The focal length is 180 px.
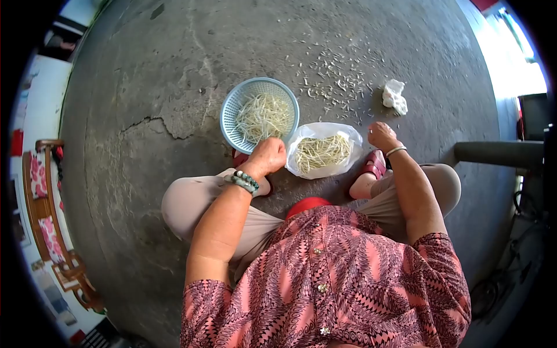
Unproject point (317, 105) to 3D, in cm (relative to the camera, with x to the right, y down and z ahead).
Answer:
(13.7, -26.8, 69.5)

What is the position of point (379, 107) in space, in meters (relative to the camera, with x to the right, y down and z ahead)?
(0.429, -0.286, 0.688)

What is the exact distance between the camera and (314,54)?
2.240 ft

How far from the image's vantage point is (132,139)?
0.809m

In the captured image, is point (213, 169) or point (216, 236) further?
point (213, 169)

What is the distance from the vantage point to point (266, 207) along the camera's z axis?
2.464ft

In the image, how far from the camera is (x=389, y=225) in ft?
1.175

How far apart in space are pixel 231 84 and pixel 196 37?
45.9 centimetres

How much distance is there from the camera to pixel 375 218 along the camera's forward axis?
1.220 ft

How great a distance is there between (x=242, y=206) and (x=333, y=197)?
517 millimetres

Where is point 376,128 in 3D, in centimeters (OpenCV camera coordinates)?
(26.1, -11.7, 44.8)

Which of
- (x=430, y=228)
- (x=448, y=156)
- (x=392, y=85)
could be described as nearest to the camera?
(x=430, y=228)

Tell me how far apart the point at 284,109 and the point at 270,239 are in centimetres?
49.4

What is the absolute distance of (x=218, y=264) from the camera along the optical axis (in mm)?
259

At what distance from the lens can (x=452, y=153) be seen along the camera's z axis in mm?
710

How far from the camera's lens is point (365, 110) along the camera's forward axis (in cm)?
69.1

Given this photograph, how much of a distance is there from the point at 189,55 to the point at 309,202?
97.2 centimetres

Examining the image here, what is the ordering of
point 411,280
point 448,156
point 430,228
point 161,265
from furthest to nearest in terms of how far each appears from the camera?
point 161,265
point 448,156
point 430,228
point 411,280

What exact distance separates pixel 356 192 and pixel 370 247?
458mm

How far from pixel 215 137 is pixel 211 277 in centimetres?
63.4

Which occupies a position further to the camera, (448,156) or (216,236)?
(448,156)

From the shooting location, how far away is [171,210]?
0.925 feet
